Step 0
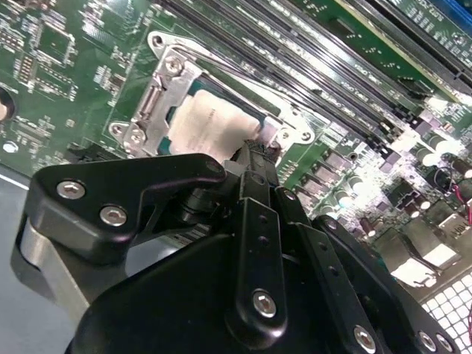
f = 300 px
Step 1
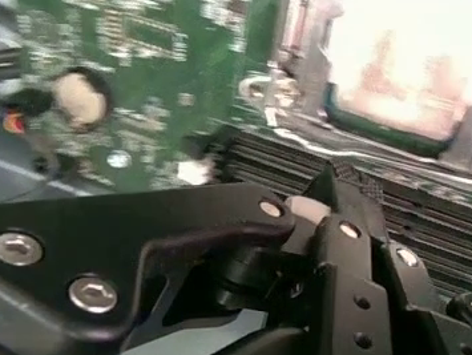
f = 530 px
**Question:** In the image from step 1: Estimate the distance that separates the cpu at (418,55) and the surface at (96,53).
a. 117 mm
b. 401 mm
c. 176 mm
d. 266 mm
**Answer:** a

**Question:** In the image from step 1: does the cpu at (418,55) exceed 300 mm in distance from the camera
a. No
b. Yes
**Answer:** a

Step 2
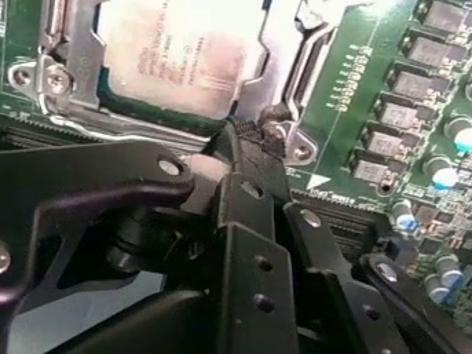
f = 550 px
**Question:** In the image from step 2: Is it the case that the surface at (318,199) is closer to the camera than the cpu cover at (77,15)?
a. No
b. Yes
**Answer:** a

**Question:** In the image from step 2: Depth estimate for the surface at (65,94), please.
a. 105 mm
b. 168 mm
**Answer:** b

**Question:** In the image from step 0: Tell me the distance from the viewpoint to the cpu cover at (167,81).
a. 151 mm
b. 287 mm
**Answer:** a

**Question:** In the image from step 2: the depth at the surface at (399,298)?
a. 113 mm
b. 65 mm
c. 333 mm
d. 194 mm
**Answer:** a

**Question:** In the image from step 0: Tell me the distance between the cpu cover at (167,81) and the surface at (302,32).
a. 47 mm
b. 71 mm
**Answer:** b

